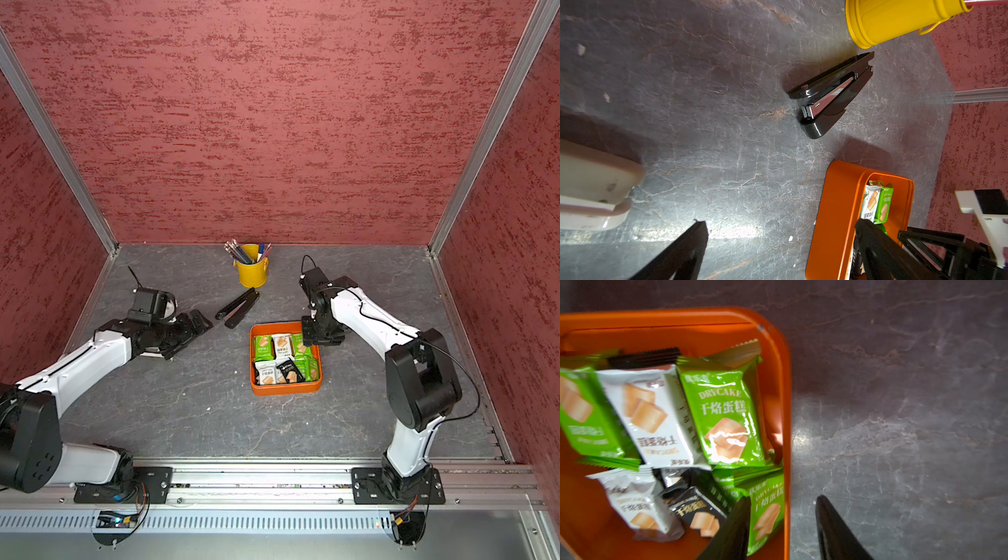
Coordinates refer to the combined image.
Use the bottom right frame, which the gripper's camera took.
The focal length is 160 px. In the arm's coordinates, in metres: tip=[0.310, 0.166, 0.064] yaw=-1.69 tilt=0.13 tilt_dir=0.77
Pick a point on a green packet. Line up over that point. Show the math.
Green packet: pixel (769, 513)
Spot straight below the gripper: (787, 463)
Error right in the image ≈ -0.014 m
Error up in the image ≈ -0.040 m
Image right, in the arm's axes = (cos(yaw), sin(yaw)) = (cos(-1.69), sin(-1.69)) = (-0.119, -0.993)
Image up, in the arm's axes = (-sin(yaw), cos(yaw)) = (0.993, -0.119)
Move = error right × image right + error up × image up = -0.014 × (-0.119, -0.993) + (-0.040) × (0.993, -0.119) = (-0.038, 0.019) m
Goal = tip + move = (0.310, 0.166) + (-0.038, 0.019) = (0.272, 0.185) m
Length of the move = √((-0.038)² + 0.019²) = 0.042 m
Lined up to begin with (within 0.02 m)? 0.042 ≥ 0.02, so no
